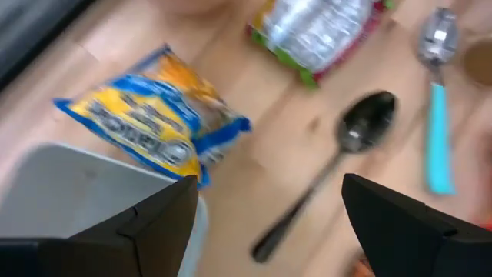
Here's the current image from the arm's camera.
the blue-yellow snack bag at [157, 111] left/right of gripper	left
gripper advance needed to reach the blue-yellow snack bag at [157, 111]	0.10 m
